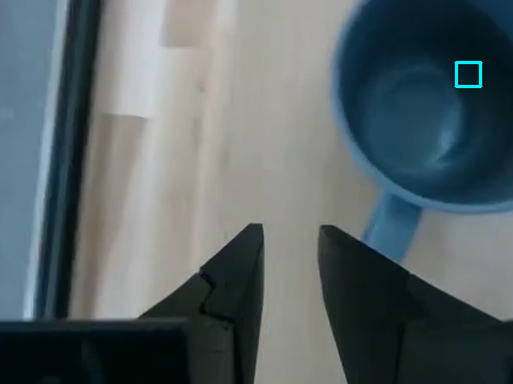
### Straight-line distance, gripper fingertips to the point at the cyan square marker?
About 13.9 centimeters.

